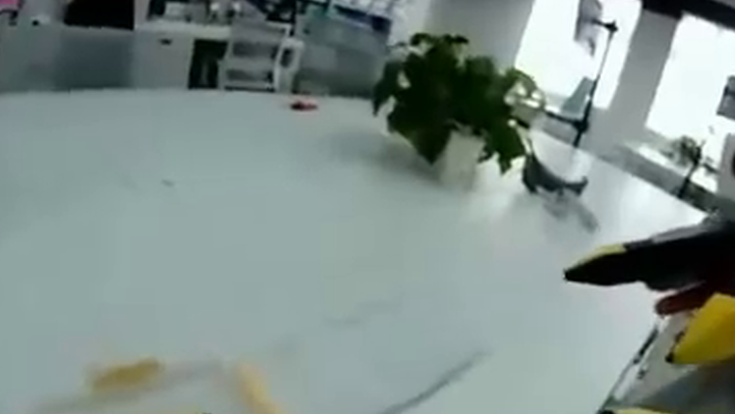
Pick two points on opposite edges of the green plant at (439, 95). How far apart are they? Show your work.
True size ≈ 33.9 cm
Opposite edges: (387, 64), (527, 148)
Apparent size = sqrt((527 - 387)^2 + (148 - 64)^2) = 163 px
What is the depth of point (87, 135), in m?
0.65
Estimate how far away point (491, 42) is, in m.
5.96
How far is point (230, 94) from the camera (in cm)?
116.9
